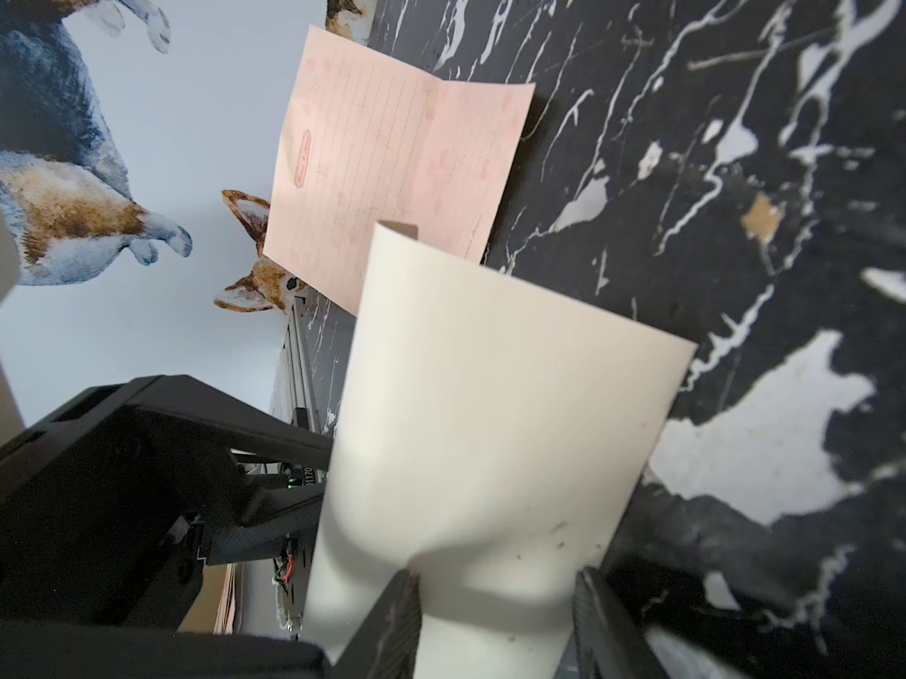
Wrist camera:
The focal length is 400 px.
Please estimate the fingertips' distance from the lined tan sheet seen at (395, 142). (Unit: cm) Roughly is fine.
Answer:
Close to 21 cm.
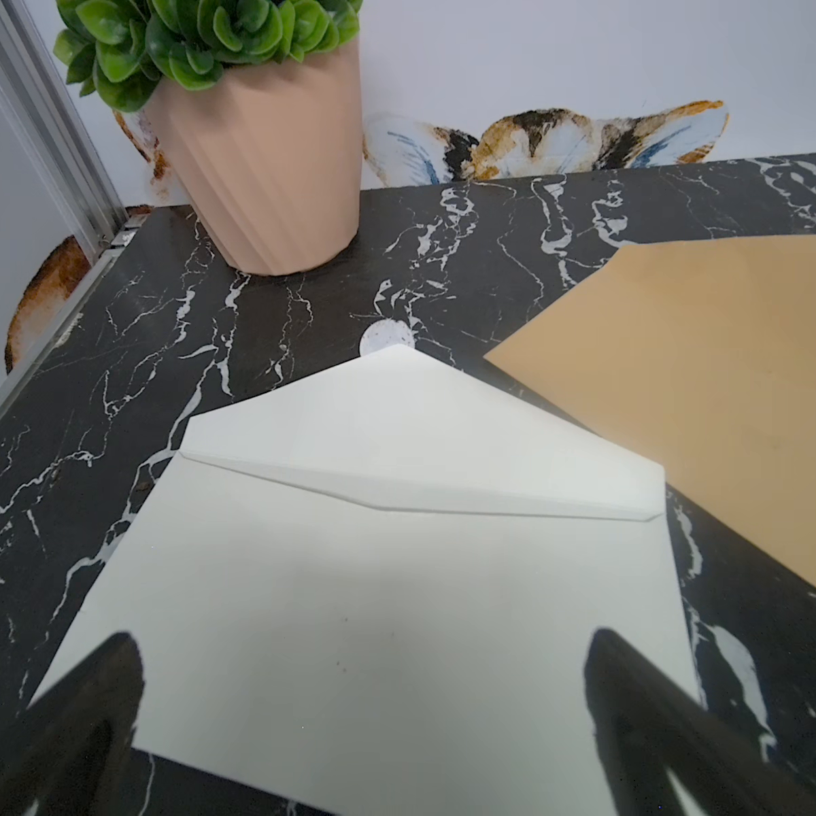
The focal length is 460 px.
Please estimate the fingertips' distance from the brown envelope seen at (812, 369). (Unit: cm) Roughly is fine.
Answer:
Close to 24 cm.
